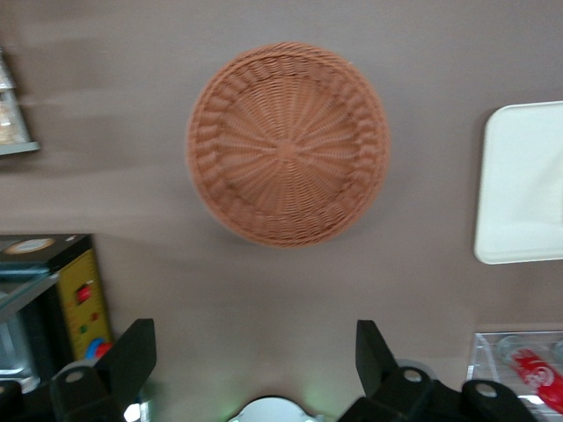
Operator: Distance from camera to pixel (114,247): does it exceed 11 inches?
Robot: Yes
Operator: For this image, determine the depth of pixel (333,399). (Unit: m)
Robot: 0.695 metres
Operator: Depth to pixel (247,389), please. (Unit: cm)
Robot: 69.0 centimetres
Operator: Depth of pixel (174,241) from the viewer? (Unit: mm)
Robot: 595 millimetres
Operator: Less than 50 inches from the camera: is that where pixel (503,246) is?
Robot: Yes
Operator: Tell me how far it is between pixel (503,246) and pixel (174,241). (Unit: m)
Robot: 0.574 metres
